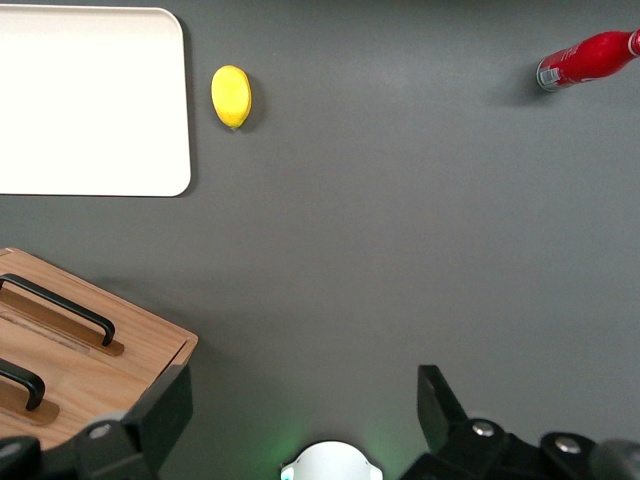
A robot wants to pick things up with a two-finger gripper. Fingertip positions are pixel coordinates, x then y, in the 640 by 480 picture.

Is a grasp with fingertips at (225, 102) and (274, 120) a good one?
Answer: No

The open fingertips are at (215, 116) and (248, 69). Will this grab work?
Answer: Yes

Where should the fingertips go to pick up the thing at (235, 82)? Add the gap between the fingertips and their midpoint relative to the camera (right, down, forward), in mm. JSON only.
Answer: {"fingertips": [[210, 98], [260, 100]], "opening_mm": 74, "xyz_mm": [-133, -209, 569]}

